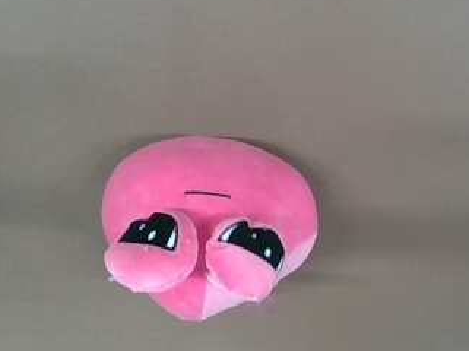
What depth does the camera see the hot-pink toy at (x=208, y=217) at? In centimetres, please. Number only.
40.5
Can you tell whether the hot-pink toy at (x=208, y=217) is broader than 8 centimetres?
yes
